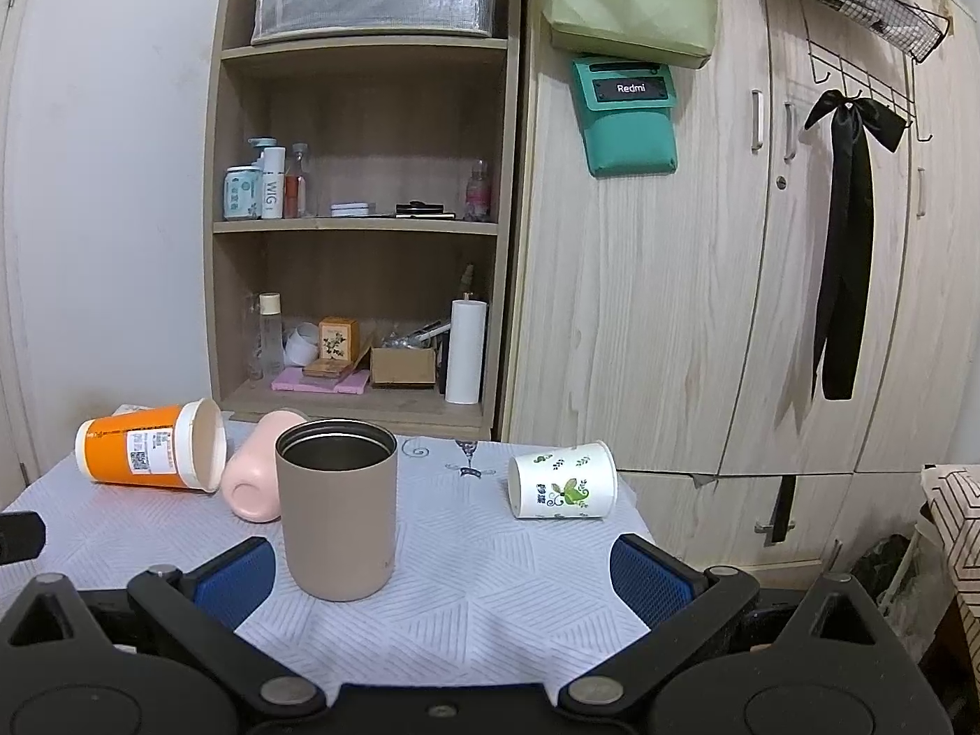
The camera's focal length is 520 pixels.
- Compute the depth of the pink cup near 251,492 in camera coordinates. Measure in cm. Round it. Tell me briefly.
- The pink cup near 251,492 is at a depth of 38cm.
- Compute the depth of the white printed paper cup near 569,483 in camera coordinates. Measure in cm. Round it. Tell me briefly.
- The white printed paper cup near 569,483 is at a depth of 42cm.
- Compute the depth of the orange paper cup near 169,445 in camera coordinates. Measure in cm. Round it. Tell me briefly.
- The orange paper cup near 169,445 is at a depth of 39cm.
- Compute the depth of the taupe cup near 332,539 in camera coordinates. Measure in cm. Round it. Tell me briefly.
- The taupe cup near 332,539 is at a depth of 30cm.
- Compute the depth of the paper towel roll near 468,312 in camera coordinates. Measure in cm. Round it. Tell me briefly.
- The paper towel roll near 468,312 is at a depth of 86cm.
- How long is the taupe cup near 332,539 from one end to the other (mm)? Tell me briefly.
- The longest measurement of the taupe cup near 332,539 is around 122mm.
